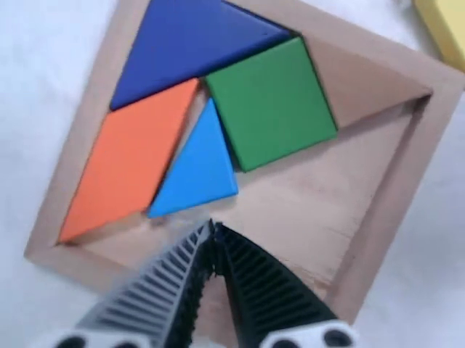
Does the width of the green square exceed 50 mm?
No
How far from the camera would you say the square wooden tray is?
Approximately 132 mm
How far from the camera would you say the green square is?
Approximately 126 mm
What distance separates the light blue triangle @ (200, 177) from the camera?
Approximately 128 mm
